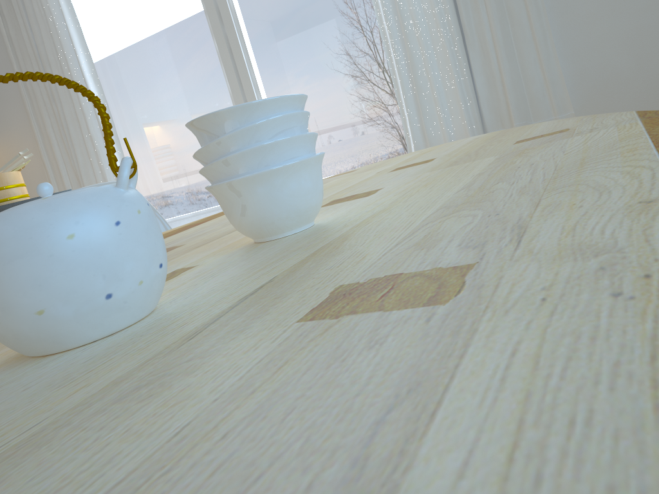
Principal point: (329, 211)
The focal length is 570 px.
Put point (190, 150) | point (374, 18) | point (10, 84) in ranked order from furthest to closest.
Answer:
point (10, 84), point (190, 150), point (374, 18)

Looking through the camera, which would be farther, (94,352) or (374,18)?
(374,18)

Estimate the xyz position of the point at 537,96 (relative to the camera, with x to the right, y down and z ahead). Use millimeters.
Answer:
(920, -507, 2524)

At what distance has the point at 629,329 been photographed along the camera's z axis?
0.20 meters

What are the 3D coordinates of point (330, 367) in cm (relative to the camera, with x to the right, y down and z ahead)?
(0, 7, 24)

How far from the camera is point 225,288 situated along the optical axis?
1.54 feet

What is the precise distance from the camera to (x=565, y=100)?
248 cm

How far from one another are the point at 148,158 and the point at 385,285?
371 centimetres

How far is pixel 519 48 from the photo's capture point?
252 centimetres

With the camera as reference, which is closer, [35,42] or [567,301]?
[567,301]

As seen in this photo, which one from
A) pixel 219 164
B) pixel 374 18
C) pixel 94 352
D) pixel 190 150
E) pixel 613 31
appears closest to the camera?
pixel 94 352

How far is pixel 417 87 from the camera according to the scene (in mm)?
2714

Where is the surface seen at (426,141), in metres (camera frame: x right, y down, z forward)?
(0.48, -0.34, 2.79)

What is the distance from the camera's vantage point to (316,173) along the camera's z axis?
670mm

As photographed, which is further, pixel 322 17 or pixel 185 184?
pixel 185 184

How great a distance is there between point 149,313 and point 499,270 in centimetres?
28

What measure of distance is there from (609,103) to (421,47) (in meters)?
0.87

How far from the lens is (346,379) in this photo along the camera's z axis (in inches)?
8.8

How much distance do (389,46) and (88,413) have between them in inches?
107

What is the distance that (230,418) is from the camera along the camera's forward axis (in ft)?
0.72

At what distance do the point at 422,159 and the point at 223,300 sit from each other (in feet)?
2.88

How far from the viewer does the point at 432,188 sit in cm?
71

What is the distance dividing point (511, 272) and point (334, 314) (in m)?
0.10
